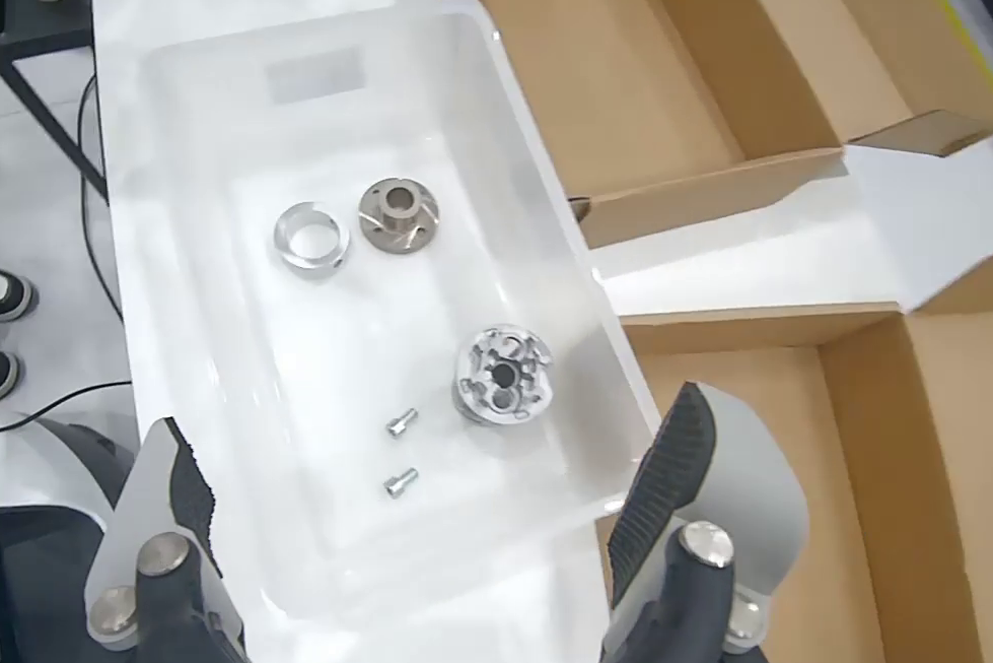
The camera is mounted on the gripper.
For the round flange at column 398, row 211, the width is 2.1 inches.
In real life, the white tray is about 13.5 inches long.
